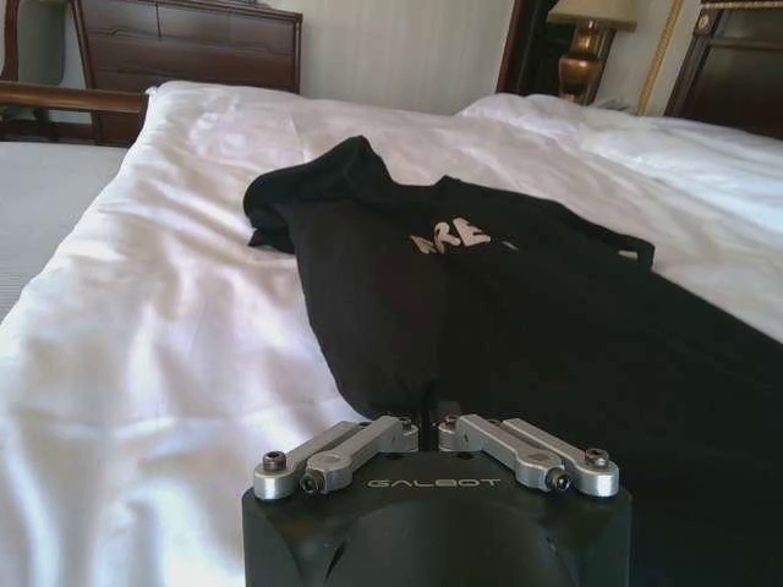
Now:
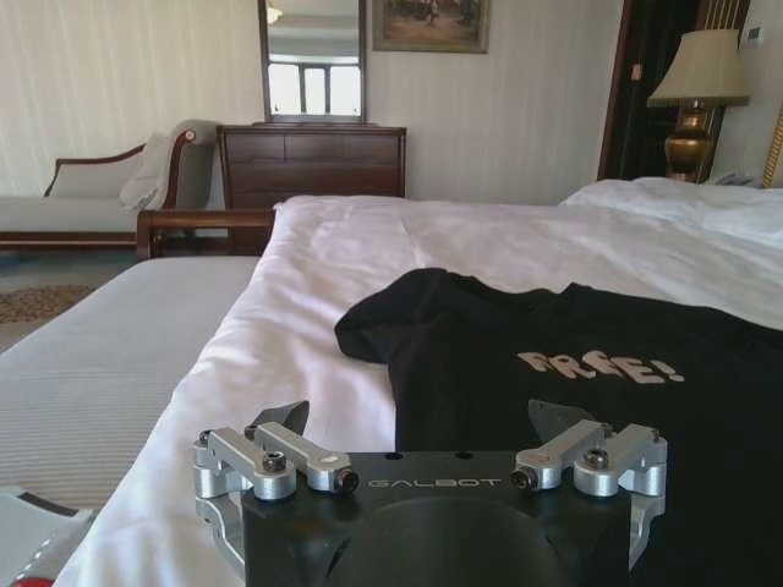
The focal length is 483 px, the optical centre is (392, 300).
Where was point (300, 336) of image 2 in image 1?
[173, 232]
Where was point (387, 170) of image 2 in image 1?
[279, 61]
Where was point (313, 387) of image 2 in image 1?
[187, 283]
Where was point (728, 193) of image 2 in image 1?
[606, 117]
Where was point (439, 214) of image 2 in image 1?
[333, 114]
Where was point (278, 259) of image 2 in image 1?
[150, 150]
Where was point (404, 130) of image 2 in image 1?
[300, 16]
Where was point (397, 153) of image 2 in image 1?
[291, 42]
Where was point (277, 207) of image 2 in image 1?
[150, 91]
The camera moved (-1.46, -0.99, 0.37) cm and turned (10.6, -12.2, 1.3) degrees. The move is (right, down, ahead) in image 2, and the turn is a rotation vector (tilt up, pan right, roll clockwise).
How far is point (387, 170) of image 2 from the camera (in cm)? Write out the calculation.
In image 1: (279, 61)
Lens distortion: small
With the camera's turn undone = (279, 61) rotated by (-10.6, 12.2, -1.3) degrees = (384, 170)
Shift in x = 384 - 387 = -3 px, too small to triangulate
Depth ≈ 306.8 cm
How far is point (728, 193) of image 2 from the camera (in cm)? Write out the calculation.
In image 1: (606, 117)
Lens distortion: small
With the camera's turn undone = (606, 117) rotated by (-10.6, 12.2, -1.3) degrees = (724, 192)
Shift in x = 724 - 728 = -4 px, too small to triangulate
Depth ≈ 145.0 cm
